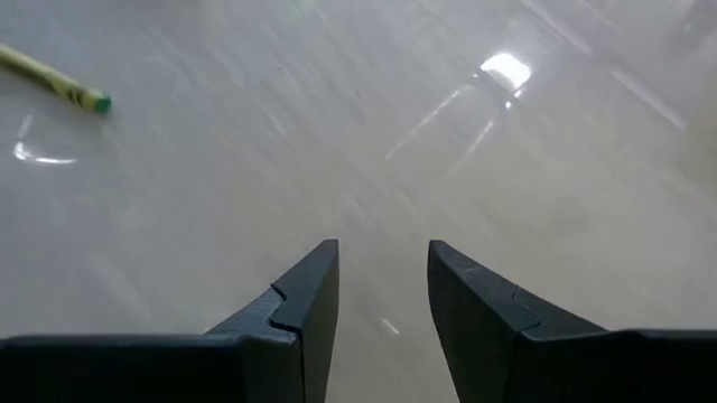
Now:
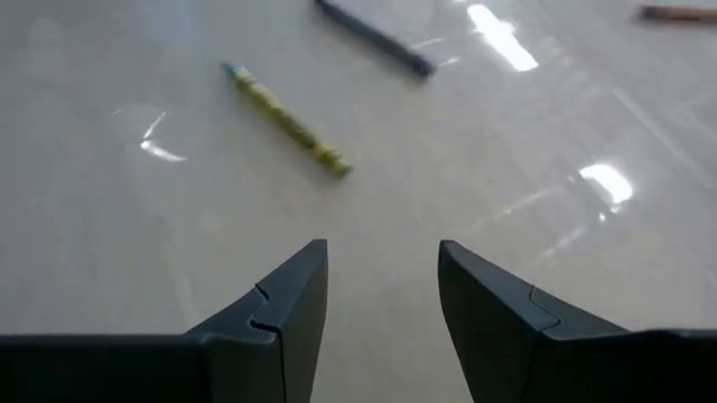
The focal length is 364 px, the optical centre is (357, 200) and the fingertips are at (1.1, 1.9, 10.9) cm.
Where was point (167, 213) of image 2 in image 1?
out of view
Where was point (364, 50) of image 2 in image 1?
out of view
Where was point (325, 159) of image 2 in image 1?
[73, 95]
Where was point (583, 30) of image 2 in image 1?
out of view
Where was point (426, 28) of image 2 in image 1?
out of view
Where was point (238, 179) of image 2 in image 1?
out of view
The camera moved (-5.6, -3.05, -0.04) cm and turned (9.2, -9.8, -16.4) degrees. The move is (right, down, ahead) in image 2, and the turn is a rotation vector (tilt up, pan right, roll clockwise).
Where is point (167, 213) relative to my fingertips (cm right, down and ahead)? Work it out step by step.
Same point in image 1: out of view, so can't triangulate
Depth by eye ≈ 15.7 cm
Right of the camera = (x - centre x) · depth / focal length = (167 - 357) · 15.7 / 364 = -8.2 cm
Down from the camera = (y - centre y) · depth / focal length = (213 - 200) · 15.7 / 364 = 0.6 cm
Offset = (right, down, depth) - fingertips = (-8.2, 0.6, 15.7) - (1.1, 1.9, 10.9) = (-9.3, -1.3, 4.8) cm
If I closed now, would that point be between the fingertips? no
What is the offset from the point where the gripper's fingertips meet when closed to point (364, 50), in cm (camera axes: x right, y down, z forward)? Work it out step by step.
Same point in image 1: out of view, so can't triangulate
Depth by eye ≈ 21.3 cm
Right of the camera = (x - centre x) · depth / focal length = (364 - 357) · 21.3 / 364 = 0.4 cm
Down from the camera = (y - centre y) · depth / focal length = (50 - 200) · 21.3 / 364 = -8.8 cm
Offset = (right, down, depth) - fingertips = (0.4, -8.8, 21.3) - (1.1, 1.9, 10.9) = (-0.7, -10.7, 10.4) cm
If I closed now, would that point be between the fingertips? no
